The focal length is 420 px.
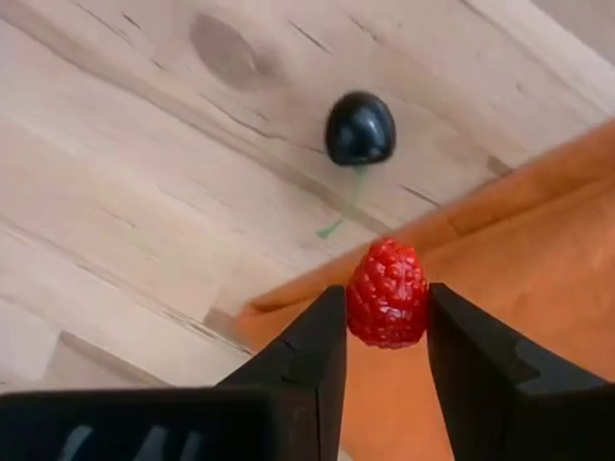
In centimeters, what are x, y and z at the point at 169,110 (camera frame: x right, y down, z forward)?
(-5.0, -4.4, 15.8)

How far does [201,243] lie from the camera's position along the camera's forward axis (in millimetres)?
178

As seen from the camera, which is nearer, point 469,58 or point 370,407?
point 469,58

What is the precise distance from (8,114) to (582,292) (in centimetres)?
22.9

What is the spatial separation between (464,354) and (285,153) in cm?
10.5

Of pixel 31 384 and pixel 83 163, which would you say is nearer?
pixel 83 163

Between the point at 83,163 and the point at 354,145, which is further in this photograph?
the point at 83,163

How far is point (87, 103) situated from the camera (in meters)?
0.162

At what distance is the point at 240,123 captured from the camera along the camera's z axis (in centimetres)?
15.5

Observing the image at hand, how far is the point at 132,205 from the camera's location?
0.579 ft

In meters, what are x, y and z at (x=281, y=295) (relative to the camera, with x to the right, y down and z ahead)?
(-0.011, 0.028, 0.180)

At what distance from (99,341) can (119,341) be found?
0.035 feet

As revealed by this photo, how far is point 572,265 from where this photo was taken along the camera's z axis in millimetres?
145

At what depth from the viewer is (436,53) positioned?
134 mm

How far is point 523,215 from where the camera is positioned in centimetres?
14.1

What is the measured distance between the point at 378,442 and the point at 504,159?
5.79 inches

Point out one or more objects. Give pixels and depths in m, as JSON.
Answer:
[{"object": "orange cloth", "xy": [600, 243], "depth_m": 0.140}, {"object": "table", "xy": [86, 167], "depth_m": 0.173}, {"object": "dark berry", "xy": [360, 128], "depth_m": 0.130}, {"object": "red raspberry", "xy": [387, 293], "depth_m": 0.097}]

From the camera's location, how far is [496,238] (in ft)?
0.477
